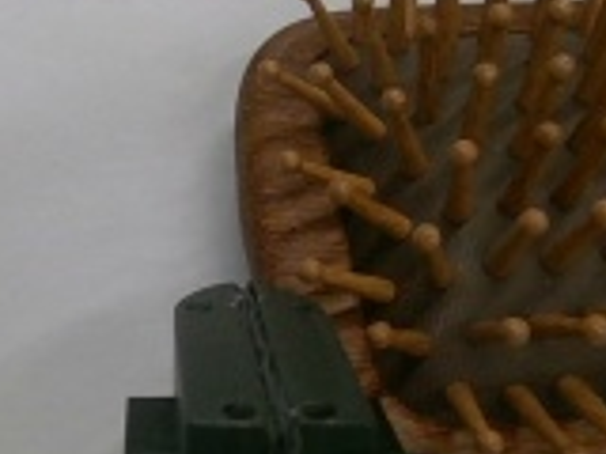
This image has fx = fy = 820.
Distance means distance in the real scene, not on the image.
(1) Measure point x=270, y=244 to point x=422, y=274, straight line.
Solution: About 1.9 cm
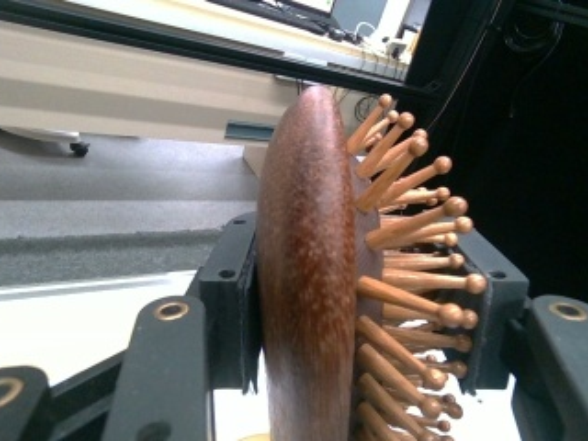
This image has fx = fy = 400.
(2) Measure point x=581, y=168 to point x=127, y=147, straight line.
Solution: About 172.6 cm
